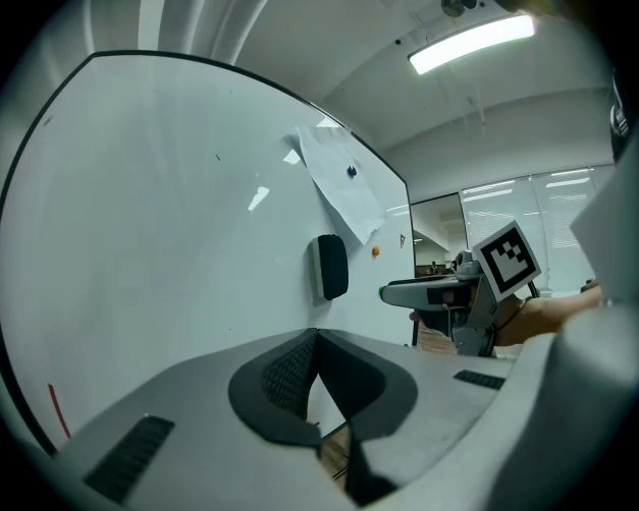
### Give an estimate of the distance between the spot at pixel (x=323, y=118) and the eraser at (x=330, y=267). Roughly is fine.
approximately 40 cm

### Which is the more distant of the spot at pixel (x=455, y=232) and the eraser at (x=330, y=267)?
the spot at pixel (x=455, y=232)

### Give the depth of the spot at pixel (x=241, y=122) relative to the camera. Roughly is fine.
approximately 20 cm

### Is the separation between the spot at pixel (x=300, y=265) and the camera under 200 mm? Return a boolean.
false

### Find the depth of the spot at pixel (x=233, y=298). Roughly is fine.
approximately 19 cm

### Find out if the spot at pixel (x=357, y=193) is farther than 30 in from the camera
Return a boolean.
false

